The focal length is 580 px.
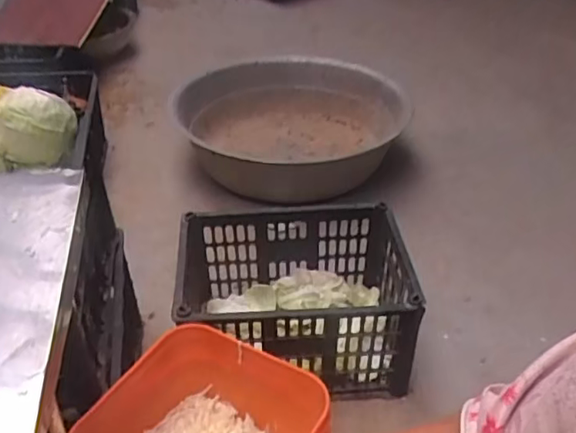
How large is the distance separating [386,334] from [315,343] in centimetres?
15.2

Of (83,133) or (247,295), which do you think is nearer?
(83,133)

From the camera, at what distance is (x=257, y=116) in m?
2.21

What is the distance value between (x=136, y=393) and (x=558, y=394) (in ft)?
2.63

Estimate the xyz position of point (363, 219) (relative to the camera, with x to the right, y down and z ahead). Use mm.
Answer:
(178, 7, 1361)

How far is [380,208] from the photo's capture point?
1.33 meters

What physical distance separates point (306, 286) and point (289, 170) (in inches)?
16.21

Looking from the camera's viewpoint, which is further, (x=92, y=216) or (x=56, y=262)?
(x=92, y=216)

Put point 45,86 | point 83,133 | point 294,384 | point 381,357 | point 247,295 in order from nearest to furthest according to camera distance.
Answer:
1. point 294,384
2. point 83,133
3. point 381,357
4. point 247,295
5. point 45,86

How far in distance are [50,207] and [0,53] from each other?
6.904 ft

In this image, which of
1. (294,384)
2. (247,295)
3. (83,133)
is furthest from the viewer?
(247,295)

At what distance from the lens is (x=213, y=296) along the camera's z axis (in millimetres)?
1449

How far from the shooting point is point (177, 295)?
109.3 cm

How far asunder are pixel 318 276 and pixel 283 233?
0.14 meters

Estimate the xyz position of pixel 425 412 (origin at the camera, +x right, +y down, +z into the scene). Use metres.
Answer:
(0.302, 0.430, 1.268)

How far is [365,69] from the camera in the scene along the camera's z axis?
2461 mm

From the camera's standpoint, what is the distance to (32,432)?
33.6 centimetres

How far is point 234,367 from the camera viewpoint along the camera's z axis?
97.5cm

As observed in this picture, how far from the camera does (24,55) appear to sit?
7.357 ft

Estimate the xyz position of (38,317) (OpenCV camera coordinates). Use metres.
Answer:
(-0.173, 0.070, 0.408)

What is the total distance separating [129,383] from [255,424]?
0.24 metres

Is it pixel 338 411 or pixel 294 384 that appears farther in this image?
pixel 338 411

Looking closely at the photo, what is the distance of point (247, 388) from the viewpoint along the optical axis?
3.331 ft
